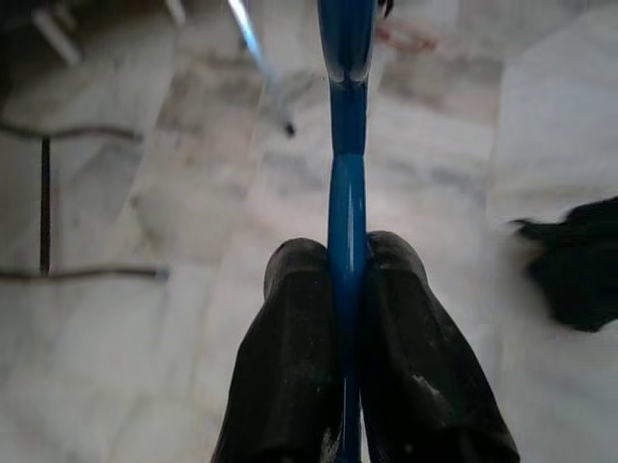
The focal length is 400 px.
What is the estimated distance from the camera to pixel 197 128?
1.07 m

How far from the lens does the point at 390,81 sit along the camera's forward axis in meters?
1.05

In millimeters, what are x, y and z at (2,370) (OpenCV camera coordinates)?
(-665, 302, 836)

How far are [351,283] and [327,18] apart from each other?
0.186ft

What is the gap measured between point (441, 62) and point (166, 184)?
2.625 ft

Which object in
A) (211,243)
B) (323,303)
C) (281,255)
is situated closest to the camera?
(323,303)

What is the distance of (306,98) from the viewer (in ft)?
3.49

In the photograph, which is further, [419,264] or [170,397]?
[170,397]

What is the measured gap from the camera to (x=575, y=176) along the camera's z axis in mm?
844

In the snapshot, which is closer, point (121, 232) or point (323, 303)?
point (323, 303)

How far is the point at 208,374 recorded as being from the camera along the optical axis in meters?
0.76

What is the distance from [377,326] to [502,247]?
2.721 feet

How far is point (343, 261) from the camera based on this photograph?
0.271 ft

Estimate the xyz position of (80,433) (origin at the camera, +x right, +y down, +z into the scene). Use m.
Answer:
(-0.457, 0.402, 0.768)

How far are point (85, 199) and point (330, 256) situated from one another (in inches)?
42.99

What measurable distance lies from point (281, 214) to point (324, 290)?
82.4cm

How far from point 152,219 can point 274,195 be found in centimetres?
30.3

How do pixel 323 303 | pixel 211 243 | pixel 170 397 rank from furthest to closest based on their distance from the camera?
pixel 211 243
pixel 170 397
pixel 323 303

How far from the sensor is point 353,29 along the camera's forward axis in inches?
3.19

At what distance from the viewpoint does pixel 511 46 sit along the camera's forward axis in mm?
1045

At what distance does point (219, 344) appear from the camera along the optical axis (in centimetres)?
78.3

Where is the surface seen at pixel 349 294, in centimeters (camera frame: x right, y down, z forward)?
(0.7, 1.3, 7.8)

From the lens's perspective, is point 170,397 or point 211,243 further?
point 211,243
